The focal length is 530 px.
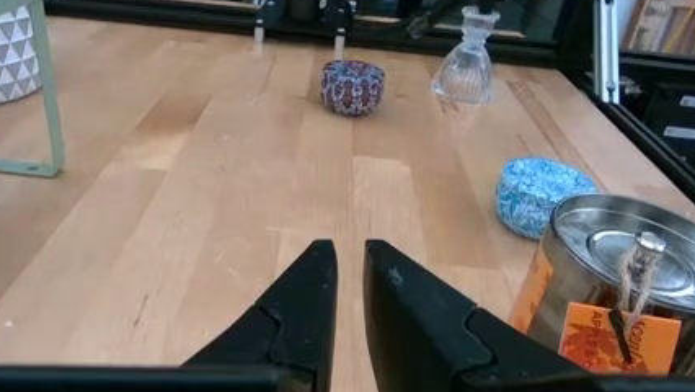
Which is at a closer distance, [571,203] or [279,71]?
[571,203]

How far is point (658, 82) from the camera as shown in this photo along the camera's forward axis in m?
0.754

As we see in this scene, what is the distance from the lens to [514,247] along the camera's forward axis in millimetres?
380

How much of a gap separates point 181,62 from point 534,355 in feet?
1.973

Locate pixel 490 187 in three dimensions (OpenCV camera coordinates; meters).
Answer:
(0.116, -0.008, 0.447)

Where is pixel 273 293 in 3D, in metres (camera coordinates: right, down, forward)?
(-0.011, 0.014, 0.079)

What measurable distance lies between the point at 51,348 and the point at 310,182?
0.716ft

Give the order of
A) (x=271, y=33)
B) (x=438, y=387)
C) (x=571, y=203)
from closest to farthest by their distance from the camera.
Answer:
(x=438, y=387)
(x=571, y=203)
(x=271, y=33)

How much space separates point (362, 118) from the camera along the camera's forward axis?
52.9 cm

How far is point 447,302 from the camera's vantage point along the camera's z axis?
0.258 ft

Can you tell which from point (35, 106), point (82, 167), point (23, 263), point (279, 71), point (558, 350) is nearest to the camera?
point (558, 350)

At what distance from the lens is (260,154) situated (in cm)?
44.0

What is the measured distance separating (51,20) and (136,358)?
0.614 meters

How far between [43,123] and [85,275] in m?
0.214

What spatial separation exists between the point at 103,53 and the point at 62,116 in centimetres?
18.1

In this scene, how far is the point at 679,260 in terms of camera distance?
9.27 inches

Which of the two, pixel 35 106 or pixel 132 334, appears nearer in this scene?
pixel 132 334

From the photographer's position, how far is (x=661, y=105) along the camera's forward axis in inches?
30.00

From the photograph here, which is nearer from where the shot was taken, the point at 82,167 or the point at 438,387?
the point at 438,387

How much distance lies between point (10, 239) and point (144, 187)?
0.315 ft

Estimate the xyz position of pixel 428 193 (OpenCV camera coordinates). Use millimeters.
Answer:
(62, -3, 423)

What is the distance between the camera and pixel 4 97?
450 mm

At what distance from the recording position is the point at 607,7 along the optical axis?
26.47 inches
